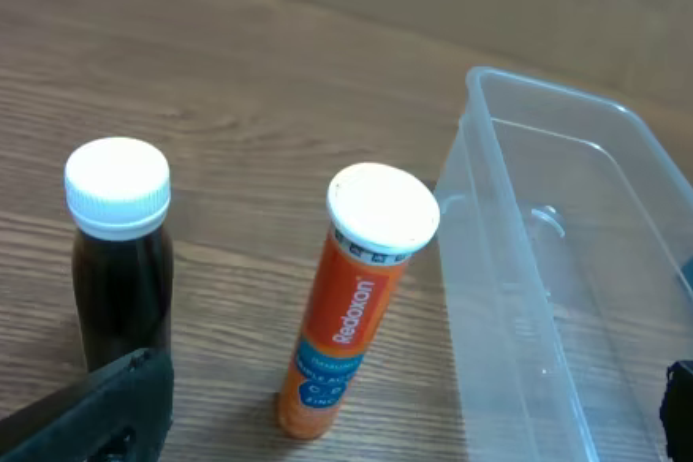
**Question:** If the container at pixel (602, 285) gets towed away from the middle of the image, which side goes first, left or right?
A: left
B: right
**Answer:** B: right

**Question:** If the camera were level and pointing due north, would the dark bottle at pixel (117, 166) be toward the east or west?
A: east
B: west
**Answer:** B: west

**Question:** For a person standing where the camera is and facing the same way, which hand, left or right, is nearer to the container at pixel (602, 285)?
A: left
B: right
**Answer:** B: right

